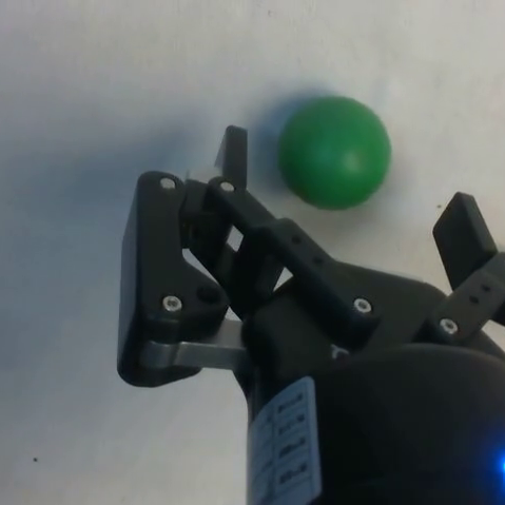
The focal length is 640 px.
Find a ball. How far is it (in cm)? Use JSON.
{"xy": [335, 151], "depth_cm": 23.8}
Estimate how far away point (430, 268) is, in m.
0.327
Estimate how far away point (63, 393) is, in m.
0.373
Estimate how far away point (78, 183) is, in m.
0.288
